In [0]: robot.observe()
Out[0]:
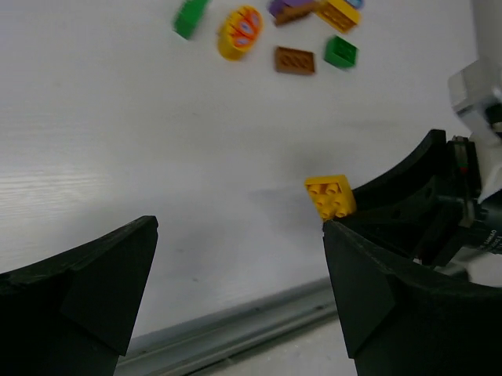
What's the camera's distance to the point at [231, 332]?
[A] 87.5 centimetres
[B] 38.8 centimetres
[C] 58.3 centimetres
[B]

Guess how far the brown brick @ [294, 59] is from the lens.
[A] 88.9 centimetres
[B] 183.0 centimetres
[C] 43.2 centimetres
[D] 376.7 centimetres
[C]

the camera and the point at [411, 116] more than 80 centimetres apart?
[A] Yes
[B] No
[B]

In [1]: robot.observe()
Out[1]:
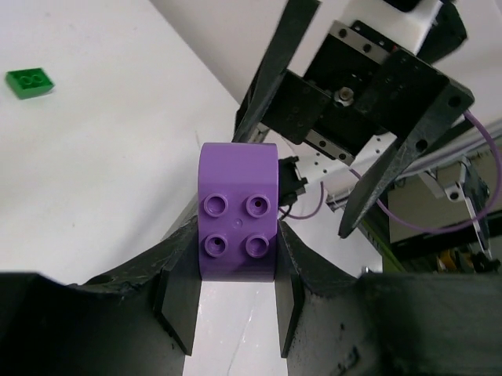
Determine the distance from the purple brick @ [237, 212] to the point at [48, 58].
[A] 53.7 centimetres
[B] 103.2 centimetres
[A]

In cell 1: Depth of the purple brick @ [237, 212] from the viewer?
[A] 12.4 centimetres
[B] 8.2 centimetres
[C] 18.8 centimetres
[A]

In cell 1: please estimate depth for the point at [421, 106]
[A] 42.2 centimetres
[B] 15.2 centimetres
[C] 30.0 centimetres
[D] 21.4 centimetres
[D]

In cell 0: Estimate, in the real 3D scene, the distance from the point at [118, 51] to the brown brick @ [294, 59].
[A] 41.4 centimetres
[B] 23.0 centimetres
[B]

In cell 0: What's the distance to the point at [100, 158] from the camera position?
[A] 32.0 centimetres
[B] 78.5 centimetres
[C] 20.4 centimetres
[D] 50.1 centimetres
[A]

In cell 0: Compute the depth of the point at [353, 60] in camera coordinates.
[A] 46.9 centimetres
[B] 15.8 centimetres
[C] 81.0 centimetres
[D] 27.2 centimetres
[A]

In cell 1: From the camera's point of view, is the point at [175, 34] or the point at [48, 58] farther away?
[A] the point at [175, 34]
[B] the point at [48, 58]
[A]

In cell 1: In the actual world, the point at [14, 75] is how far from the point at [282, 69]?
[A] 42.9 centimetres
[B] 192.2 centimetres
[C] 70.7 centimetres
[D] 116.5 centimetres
[A]

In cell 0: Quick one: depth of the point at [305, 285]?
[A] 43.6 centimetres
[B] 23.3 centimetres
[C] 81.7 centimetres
[A]

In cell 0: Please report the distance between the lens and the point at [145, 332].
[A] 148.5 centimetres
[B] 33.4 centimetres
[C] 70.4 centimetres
[B]

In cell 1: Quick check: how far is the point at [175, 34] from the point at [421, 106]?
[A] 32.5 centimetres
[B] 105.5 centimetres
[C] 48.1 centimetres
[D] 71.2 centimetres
[D]

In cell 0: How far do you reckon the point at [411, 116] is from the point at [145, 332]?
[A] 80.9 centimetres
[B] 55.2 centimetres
[B]

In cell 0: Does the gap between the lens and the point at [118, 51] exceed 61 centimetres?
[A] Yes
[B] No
[B]

